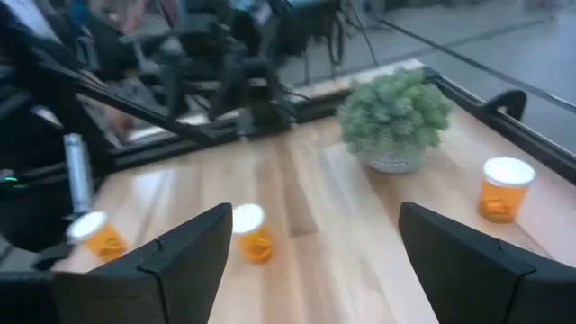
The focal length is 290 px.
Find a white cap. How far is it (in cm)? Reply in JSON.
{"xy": [508, 172], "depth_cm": 31.0}
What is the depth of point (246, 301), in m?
0.331
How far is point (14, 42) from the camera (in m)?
0.463
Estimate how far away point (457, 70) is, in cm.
254.6
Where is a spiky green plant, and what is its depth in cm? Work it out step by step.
Location: (394, 109)
Opposite edges: (341, 125), (451, 100)
Span in the image = √((451 − 341)² + (125 − 100)²) = 113 px
True span ≈ 14.7 cm
Depth = focal length × true span ÷ span in the image = 290 × 14.7 ÷ 113 = 37.7 cm
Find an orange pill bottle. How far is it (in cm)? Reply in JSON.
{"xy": [250, 232], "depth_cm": 32.9}
